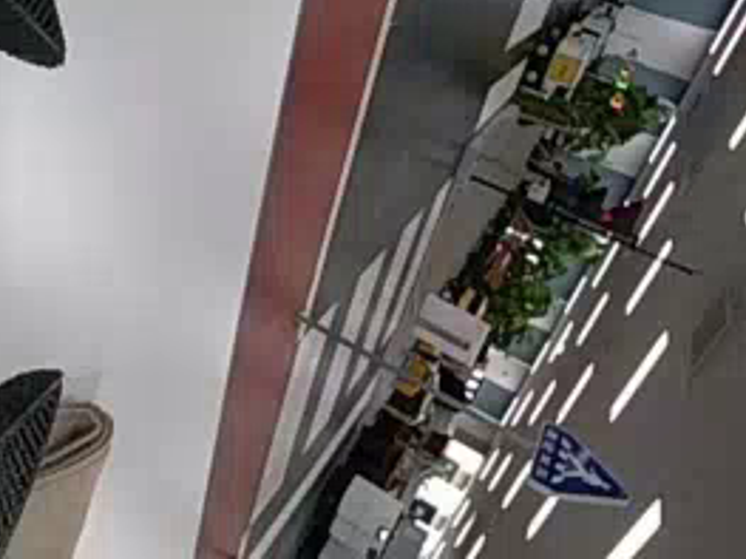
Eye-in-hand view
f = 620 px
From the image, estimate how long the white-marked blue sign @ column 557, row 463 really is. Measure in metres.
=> 0.478 metres
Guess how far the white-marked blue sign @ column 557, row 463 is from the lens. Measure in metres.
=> 3.223 metres
